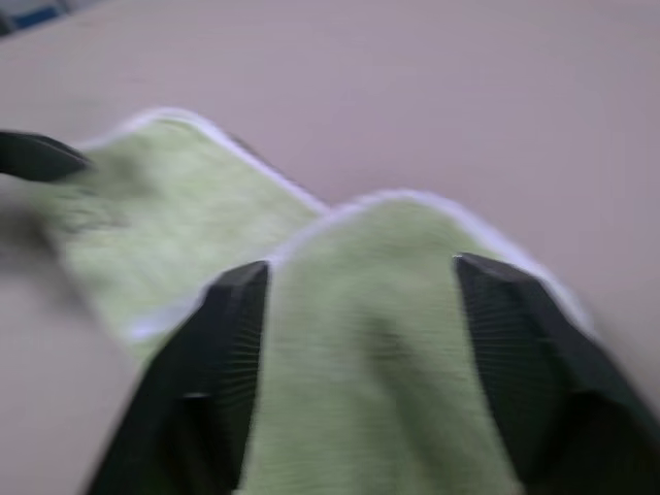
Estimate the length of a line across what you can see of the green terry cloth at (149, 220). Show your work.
True span ≈ 13.4 cm
Endpoints: (76, 281), (240, 146)
Apparent span = sqrt((240 - 76)^2 + (281 - 146)^2) = 212 px
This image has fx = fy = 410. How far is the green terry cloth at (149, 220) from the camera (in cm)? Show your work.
Distance from the camera = focal length * true span / apparent span = 410 * 13.4 / 212 = 25.9 cm
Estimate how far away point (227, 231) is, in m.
0.231
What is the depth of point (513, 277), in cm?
8.0
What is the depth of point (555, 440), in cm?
6.5
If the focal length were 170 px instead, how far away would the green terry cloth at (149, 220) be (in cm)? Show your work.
Distance from the camera = focal length * true span / apparent span = 170 * 13.4 / 212 = 10.7 cm
